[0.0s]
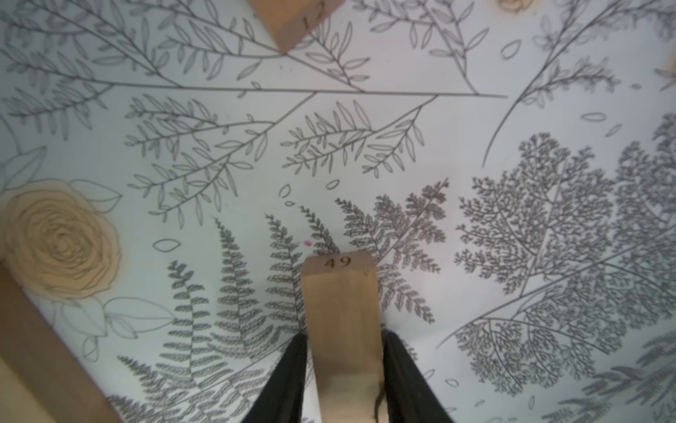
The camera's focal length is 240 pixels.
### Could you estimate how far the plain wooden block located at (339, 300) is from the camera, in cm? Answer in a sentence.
By my estimate, the plain wooden block located at (339, 300) is 8.4 cm from the camera.

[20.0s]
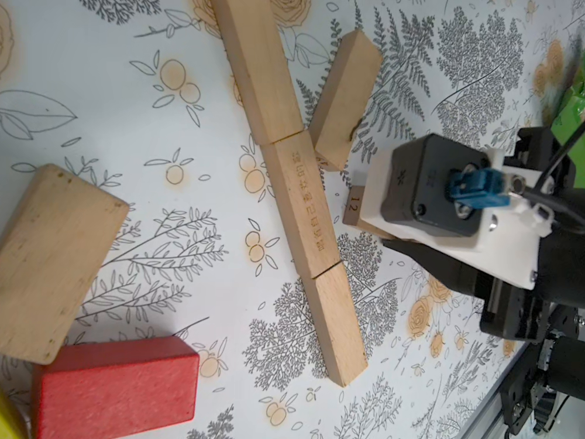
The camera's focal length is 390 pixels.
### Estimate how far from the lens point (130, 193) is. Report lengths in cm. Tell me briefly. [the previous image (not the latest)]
Point (130, 193) lies at roughly 8.0 cm from the camera.

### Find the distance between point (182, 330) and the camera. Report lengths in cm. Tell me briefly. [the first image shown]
The camera is separated from point (182, 330) by 9.2 cm.

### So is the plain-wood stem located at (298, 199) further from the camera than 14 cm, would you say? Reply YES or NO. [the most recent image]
YES

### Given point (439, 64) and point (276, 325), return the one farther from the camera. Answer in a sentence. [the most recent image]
Of point (439, 64) and point (276, 325), the one farther from the camera is point (439, 64).

